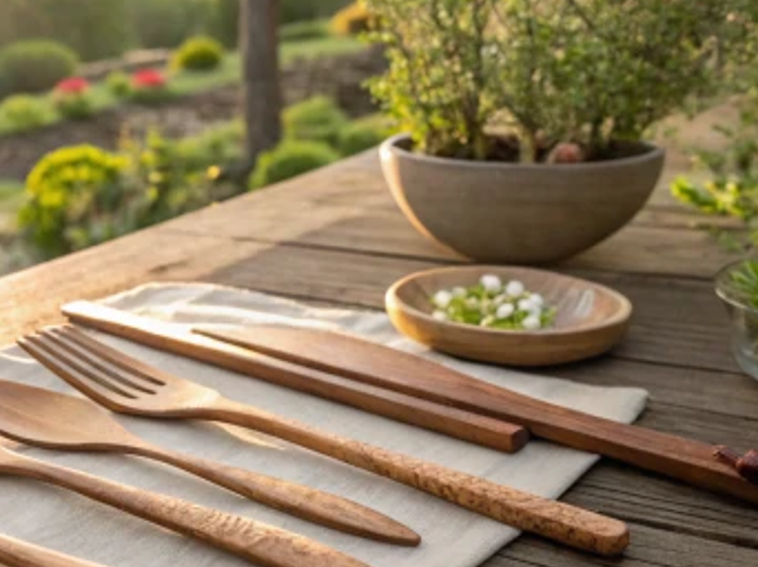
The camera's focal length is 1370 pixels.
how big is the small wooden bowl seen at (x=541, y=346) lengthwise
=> 10.7 cm
